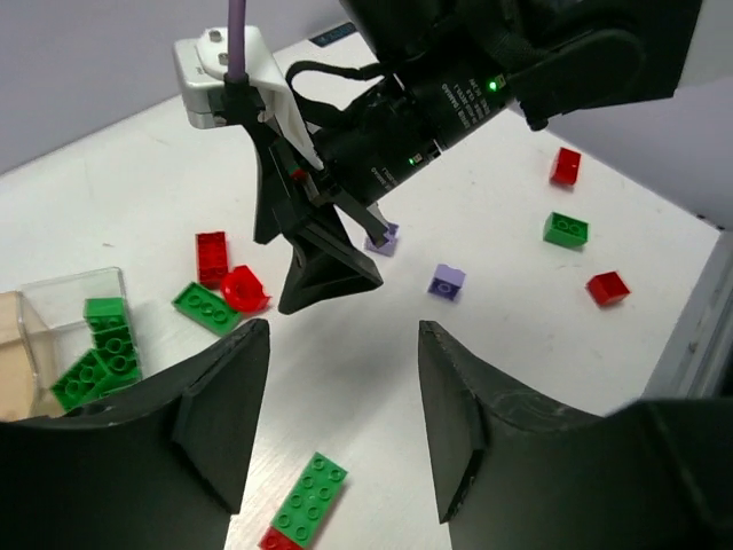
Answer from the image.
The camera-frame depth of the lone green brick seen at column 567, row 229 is 56.0 centimeters.
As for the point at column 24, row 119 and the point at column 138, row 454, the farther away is the point at column 24, row 119.
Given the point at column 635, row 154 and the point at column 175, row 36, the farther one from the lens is the point at column 635, row 154.
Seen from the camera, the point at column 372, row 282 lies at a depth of 30.0 centimeters.
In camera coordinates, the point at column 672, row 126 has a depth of 63.7 centimeters.
